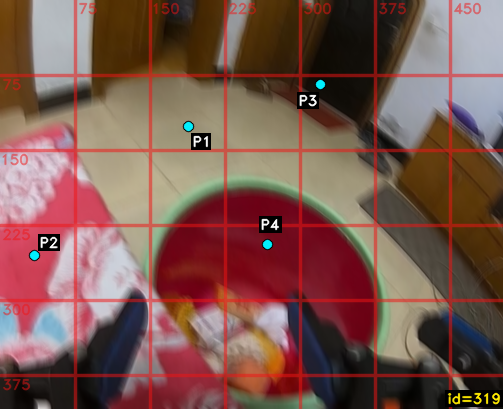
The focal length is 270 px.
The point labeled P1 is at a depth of 5 ft.
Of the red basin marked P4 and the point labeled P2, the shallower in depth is the point labeled P2.
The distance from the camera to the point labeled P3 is 8 ft.
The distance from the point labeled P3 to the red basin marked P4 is 8 ft.
